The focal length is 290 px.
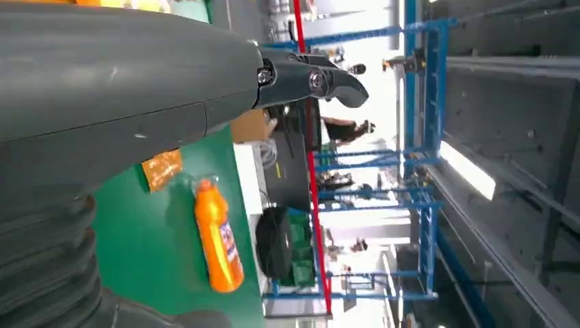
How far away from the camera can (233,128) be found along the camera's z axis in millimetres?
921

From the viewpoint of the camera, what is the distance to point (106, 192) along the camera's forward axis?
411 mm
